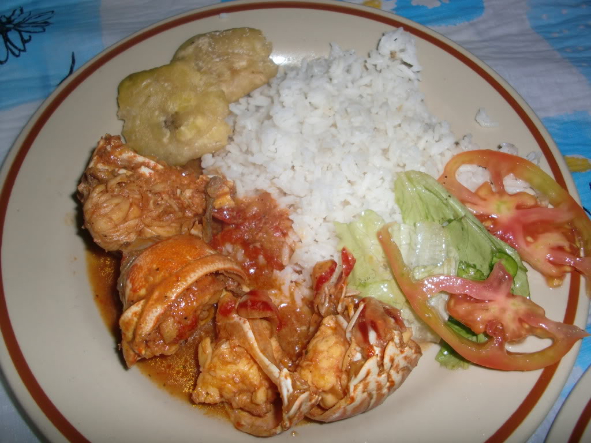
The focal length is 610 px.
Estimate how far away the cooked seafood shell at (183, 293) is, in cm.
25.2
